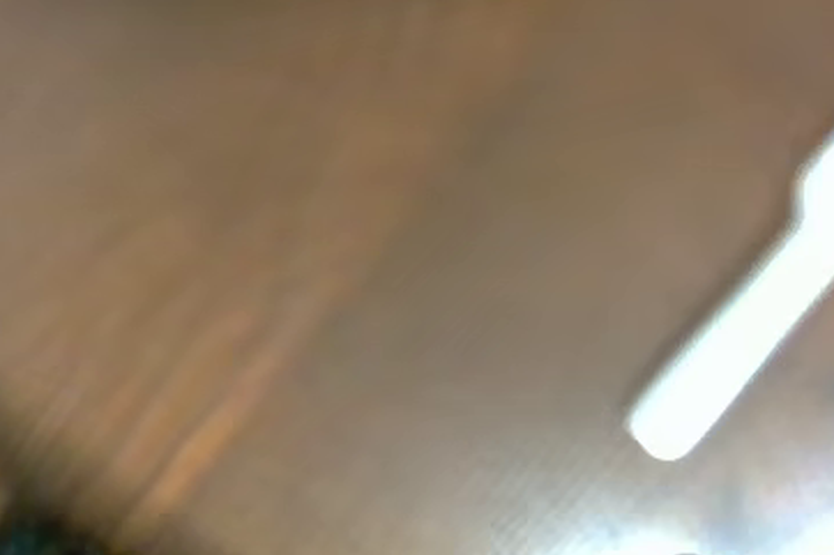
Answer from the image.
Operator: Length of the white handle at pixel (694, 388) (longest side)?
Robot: Approximately 10.8 cm.
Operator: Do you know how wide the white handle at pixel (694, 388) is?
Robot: Just about 2.8 cm.
